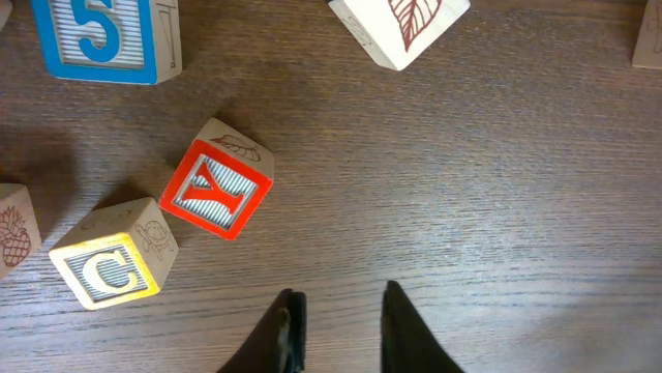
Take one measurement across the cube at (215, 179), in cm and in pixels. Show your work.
Physical size ≈ 3.0 cm
Opposite edges: (182, 159), (258, 205)
Apparent size = √((258 - 182)² + (205 - 159)²) = 89 px
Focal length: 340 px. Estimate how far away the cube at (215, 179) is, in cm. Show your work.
Depth = focal length × physical size / apparent size = 340 × 3.0 / 89 = 11.5 cm
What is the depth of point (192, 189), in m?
0.117
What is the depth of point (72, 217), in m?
0.147
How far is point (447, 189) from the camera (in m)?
0.169
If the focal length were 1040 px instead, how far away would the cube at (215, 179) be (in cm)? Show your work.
Depth = focal length × physical size / apparent size = 1040 × 3.0 / 89 = 35.1 cm
